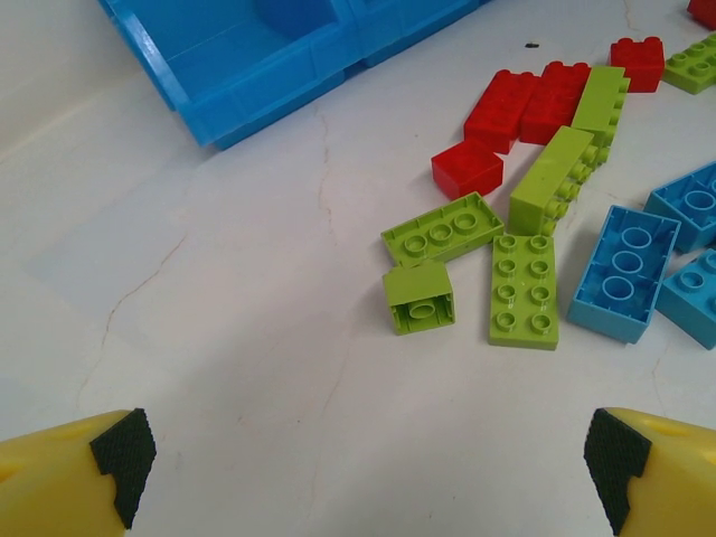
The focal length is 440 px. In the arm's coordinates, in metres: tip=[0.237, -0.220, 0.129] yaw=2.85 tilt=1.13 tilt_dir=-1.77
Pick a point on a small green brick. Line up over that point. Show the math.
Small green brick: pixel (418, 291)
Spot straight below the gripper: (422, 519)
Gap right in the picture ≈ 0.010 m
Gap up in the picture ≈ 0.093 m
Picture right, in the arm's axes = (cos(yaw), sin(yaw)) = (cos(2.85), sin(2.85)) = (-0.958, 0.287)
Picture up, in the arm's axes = (-sin(yaw), cos(yaw)) = (-0.287, -0.958)
Move = gap right × picture right + gap up × picture up = 0.010 × (-0.958, 0.287) + 0.093 × (-0.287, -0.958) = (-0.036, -0.086) m
Target = tip + move = (0.237, -0.220) + (-0.036, -0.086) = (0.201, -0.306) m
Distance to move = √((-0.036)² + (-0.086)²) = 0.093 m
Lined up to begin with (within 0.02 m)? 0.093 ≥ 0.02, so no
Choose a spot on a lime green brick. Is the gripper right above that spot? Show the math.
Lime green brick: pixel (540, 200)
Spot straight below the gripper: (422, 519)
Gap right in the picture ≈ 0.077 m
Gap up in the picture ≈ 0.137 m
Picture right, in the arm's axes = (cos(yaw), sin(yaw)) = (cos(2.85), sin(2.85)) = (-0.958, 0.287)
Picture up, in the arm's axes = (-sin(yaw), cos(yaw)) = (-0.287, -0.958)
Move = gap right × picture right + gap up × picture up = 0.077 × (-0.958, 0.287) + 0.137 × (-0.287, -0.958) = (-0.113, -0.109) m
Target = tip + move = (0.237, -0.220) + (-0.113, -0.109) = (0.124, -0.329) m
Distance to move = √((-0.113)² + (-0.109)²) = 0.157 m
Lined up (within 0.02 m)? 0.157 ≥ 0.02, so no
